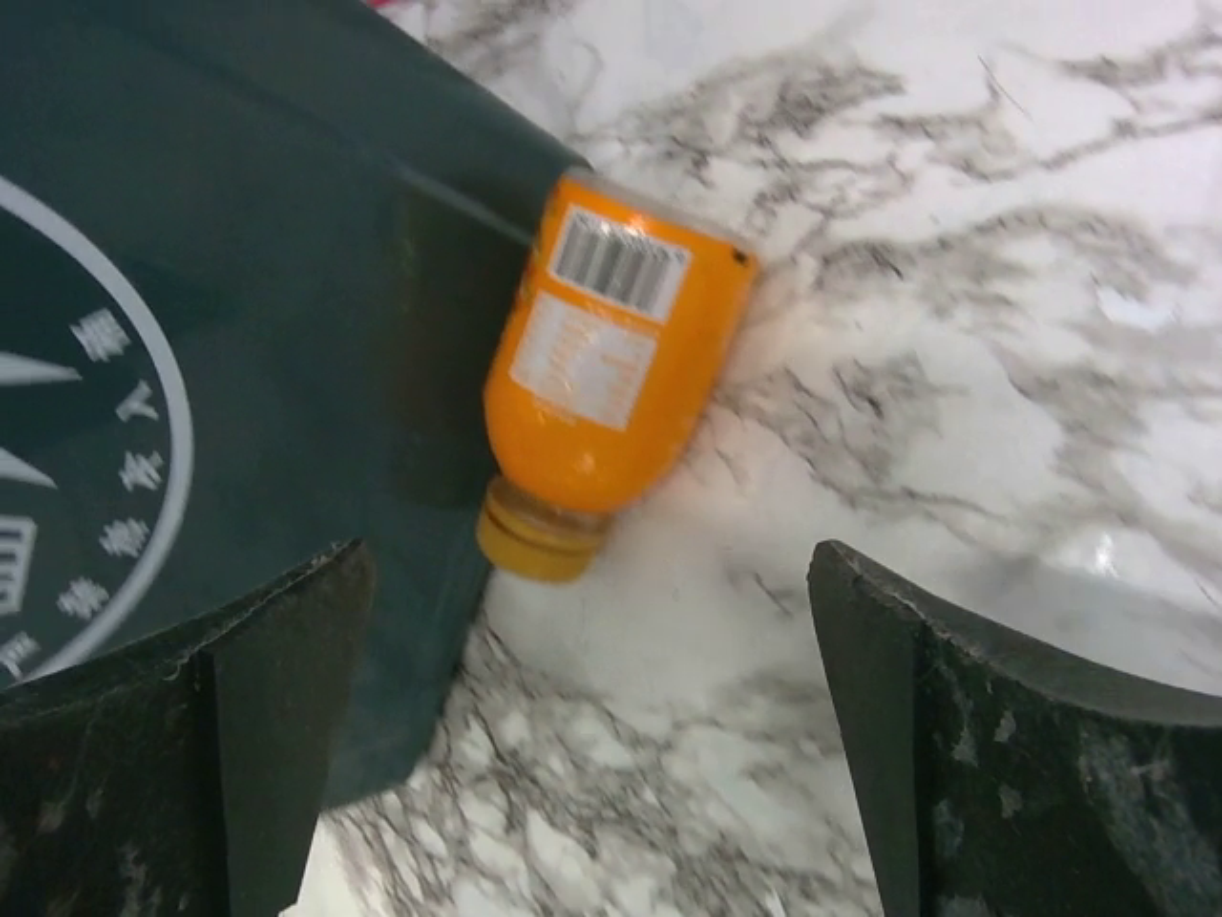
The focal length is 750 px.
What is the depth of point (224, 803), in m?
0.095
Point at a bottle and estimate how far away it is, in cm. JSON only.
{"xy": [634, 291], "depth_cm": 19.0}
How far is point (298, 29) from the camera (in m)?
0.171
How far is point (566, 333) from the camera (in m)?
0.197
